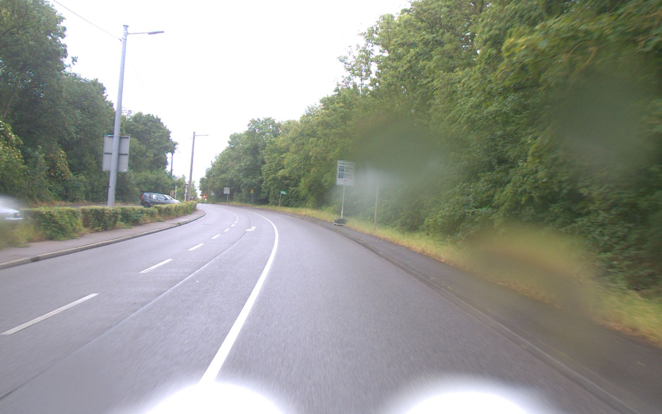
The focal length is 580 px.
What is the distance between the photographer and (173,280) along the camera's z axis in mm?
11494

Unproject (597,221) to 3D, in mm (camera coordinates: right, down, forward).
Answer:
(5968, 302, 13040)

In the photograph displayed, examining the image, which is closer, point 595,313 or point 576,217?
point 595,313

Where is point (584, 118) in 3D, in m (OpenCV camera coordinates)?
(3.29, -1.09, 7.55)

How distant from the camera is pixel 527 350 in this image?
628 cm

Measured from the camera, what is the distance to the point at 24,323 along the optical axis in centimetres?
740

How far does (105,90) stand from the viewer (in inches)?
3026

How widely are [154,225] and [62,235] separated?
13356mm

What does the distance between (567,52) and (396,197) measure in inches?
944

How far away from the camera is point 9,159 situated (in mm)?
43085

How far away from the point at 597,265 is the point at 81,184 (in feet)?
203

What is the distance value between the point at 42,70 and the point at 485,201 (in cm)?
4865

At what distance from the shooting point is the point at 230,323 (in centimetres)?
745

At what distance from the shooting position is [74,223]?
838 inches

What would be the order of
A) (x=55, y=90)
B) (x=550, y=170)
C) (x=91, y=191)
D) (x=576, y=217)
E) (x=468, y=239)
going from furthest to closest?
(x=91, y=191) → (x=55, y=90) → (x=468, y=239) → (x=576, y=217) → (x=550, y=170)

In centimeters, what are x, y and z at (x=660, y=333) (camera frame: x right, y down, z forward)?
(368, 135, 650)

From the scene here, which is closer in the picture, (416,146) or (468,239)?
(468,239)

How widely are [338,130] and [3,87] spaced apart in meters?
31.4

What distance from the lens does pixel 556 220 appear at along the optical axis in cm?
1631

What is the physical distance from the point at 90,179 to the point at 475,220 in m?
61.2

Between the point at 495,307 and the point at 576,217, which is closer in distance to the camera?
the point at 495,307

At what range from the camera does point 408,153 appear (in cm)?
2809

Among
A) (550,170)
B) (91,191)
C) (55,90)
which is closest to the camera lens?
(550,170)
